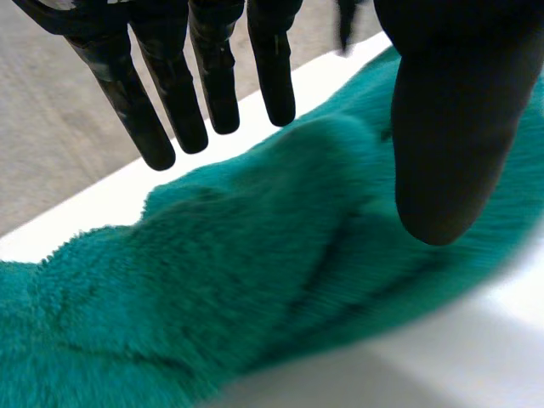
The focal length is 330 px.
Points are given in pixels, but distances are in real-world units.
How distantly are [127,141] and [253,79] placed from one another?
1.052ft

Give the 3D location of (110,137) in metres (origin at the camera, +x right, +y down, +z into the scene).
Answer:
(-0.298, -0.128, 0.610)

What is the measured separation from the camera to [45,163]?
55.5 centimetres

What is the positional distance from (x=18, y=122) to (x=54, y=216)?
16.0 centimetres

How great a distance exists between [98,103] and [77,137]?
0.071m

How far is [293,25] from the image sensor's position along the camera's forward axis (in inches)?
32.27

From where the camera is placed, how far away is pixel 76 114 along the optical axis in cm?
57.1

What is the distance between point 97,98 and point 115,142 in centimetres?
8.1

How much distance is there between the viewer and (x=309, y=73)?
670mm

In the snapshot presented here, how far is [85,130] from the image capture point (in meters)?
0.583

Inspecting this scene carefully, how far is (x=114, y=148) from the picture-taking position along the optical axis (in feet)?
2.020

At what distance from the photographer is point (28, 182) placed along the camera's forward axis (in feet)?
1.785

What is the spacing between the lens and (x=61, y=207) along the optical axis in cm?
55.4

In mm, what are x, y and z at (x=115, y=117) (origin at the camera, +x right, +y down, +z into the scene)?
(-290, -164, 610)

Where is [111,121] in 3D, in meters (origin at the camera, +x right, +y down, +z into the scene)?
(-0.295, -0.157, 0.607)

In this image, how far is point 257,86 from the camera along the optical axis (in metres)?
0.777
